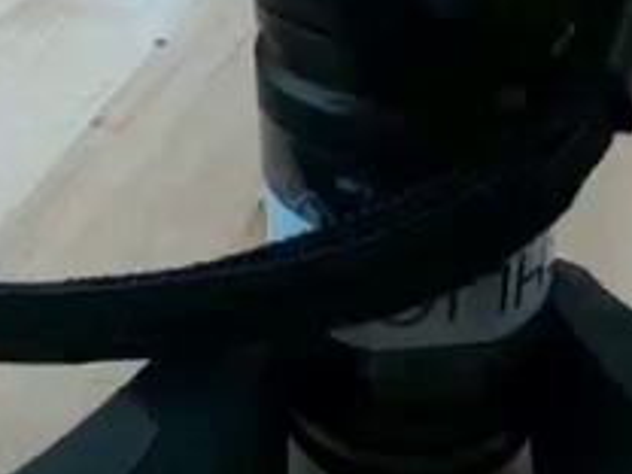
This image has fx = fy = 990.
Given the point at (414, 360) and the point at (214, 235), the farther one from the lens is the point at (214, 235).
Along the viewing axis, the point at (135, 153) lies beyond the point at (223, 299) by 5.4in.
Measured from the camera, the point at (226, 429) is 2.8in away.
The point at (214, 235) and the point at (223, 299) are 4.6in apart.
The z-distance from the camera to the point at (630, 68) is 3.0in.
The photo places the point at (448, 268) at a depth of 2.9in.
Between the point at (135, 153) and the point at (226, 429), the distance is 6.0in.
